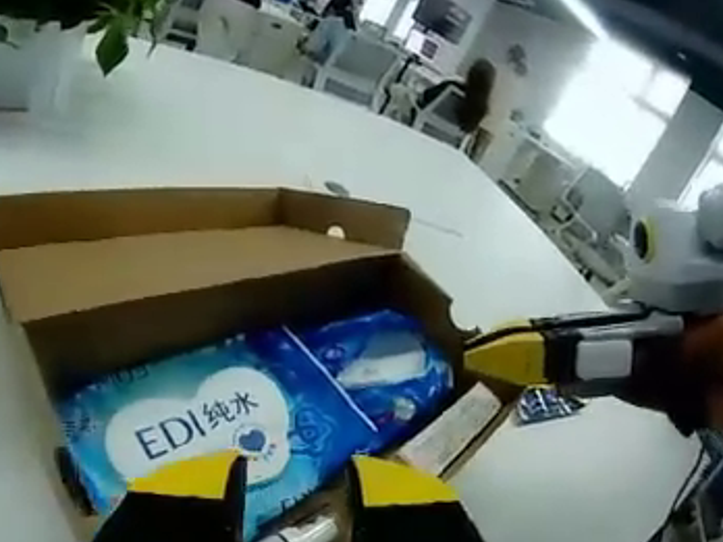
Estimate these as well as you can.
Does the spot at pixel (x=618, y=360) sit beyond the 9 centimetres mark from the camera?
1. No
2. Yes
2. Yes
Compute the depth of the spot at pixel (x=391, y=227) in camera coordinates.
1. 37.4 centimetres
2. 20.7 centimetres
1. 37.4 centimetres
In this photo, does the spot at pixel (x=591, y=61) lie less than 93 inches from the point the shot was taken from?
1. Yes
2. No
2. No
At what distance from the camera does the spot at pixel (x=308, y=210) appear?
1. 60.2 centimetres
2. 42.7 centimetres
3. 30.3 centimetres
2. 42.7 centimetres
